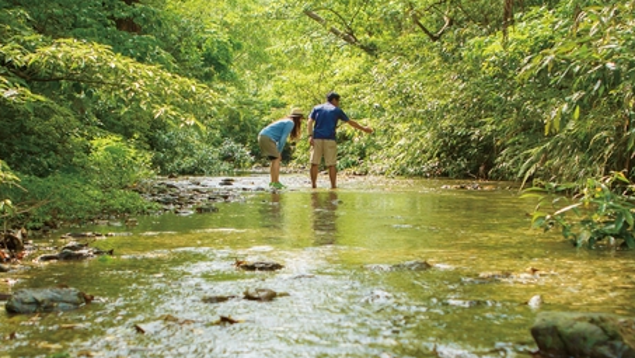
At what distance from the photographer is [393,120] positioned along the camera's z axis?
19.2 metres

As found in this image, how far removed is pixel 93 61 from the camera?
6453 millimetres

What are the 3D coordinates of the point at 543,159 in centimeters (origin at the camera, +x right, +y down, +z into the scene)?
(367, -32, 1229)

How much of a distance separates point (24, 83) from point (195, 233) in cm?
205

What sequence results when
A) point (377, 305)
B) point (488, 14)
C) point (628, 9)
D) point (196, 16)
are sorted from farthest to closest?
point (196, 16)
point (488, 14)
point (628, 9)
point (377, 305)

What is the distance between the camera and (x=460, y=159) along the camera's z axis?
17092mm

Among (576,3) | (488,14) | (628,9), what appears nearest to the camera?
(628,9)

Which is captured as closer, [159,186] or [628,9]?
[628,9]

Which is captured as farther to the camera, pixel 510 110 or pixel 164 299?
pixel 510 110

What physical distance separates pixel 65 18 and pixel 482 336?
8228 mm

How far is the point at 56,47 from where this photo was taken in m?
6.48

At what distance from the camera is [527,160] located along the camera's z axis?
12175mm

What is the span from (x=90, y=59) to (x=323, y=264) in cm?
301

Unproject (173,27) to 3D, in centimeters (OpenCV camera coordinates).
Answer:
(-306, -320, 1602)

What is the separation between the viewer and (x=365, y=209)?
9.07 metres

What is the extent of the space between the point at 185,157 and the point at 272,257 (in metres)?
18.2

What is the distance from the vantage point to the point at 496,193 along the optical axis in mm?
12019

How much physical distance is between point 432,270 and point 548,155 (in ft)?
27.0

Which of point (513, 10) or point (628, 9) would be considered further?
point (513, 10)

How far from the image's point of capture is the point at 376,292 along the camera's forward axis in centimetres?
375

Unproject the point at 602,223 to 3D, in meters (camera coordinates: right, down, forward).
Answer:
(2.11, 0.33, 5.59)

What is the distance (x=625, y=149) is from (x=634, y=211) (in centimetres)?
417

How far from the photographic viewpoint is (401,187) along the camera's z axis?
46.2 ft
